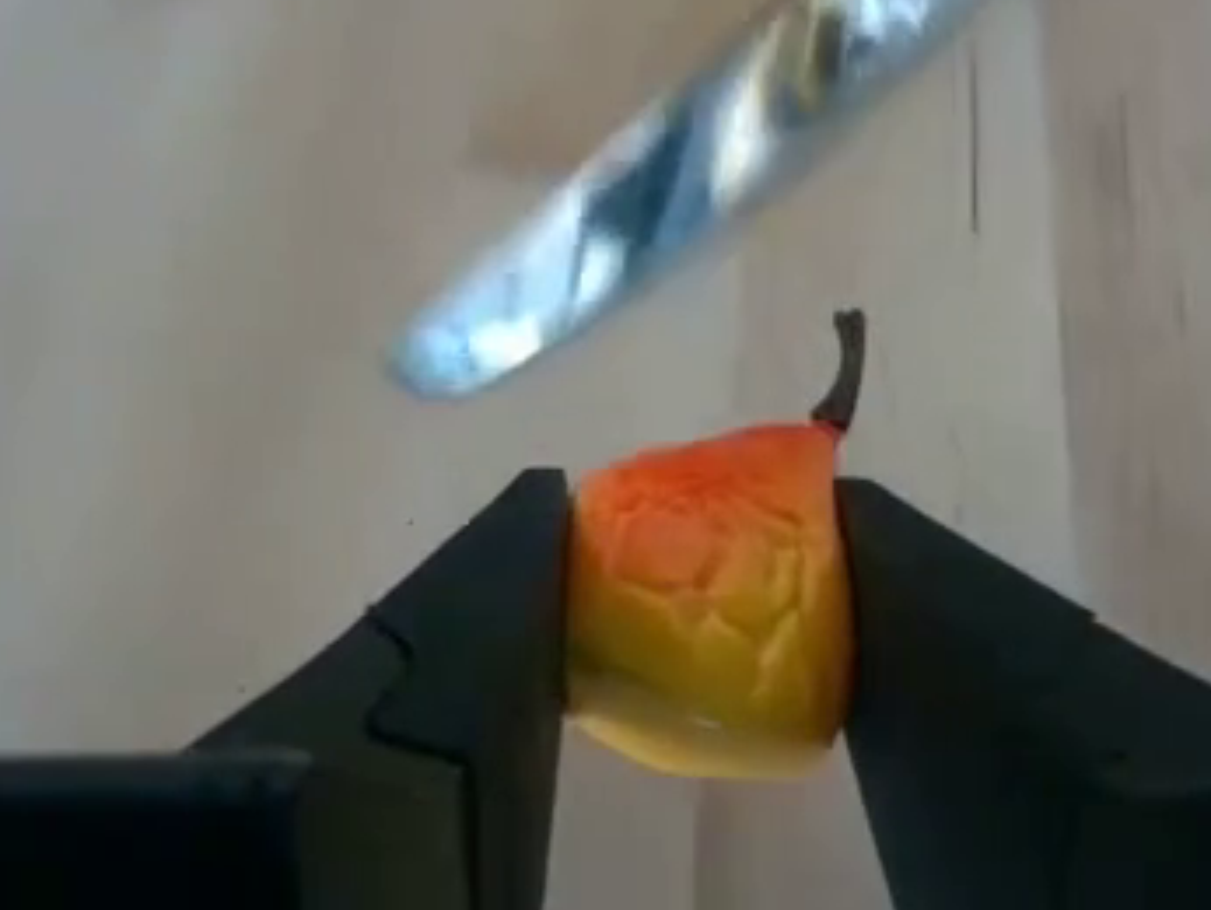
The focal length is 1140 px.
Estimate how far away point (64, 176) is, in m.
0.170
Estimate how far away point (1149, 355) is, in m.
0.159
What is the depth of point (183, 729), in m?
0.135
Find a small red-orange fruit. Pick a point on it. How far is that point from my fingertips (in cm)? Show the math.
Where the fingertips would meet: pixel (696, 523), depth ≈ 11.0 cm
Small red-orange fruit: pixel (712, 603), depth ≈ 8.7 cm
Ahead = object depth - fingertip depth = 8.7 - 11.0 = -2.3 cm
Right of the fingertips ≈ -0.1 cm
Down from the fingertips ≈ 0.2 cm
Total distance = √(ahead² + right² + down²) = √((-2.3)² + (-0.1)² + 0.2²) = 2.3 cm
